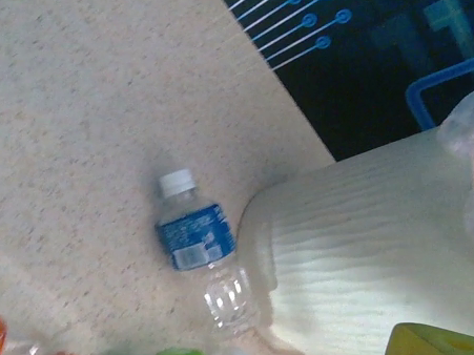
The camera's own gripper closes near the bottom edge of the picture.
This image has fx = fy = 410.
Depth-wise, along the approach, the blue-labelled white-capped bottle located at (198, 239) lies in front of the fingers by two hundred thirty-nine millimetres.
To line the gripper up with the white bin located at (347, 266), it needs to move one hundred forty-four millimetres to the right.
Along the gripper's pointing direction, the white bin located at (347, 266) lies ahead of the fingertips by two hundred twenty-six millimetres.
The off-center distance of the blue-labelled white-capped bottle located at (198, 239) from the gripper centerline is twelve millimetres to the right.
